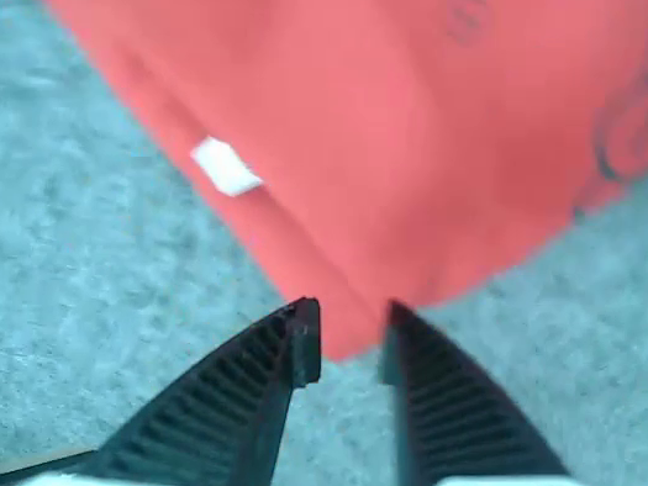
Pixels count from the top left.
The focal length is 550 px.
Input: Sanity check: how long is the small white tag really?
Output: 0.021m
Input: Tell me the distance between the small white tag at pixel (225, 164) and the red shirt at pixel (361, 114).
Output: 0.047m
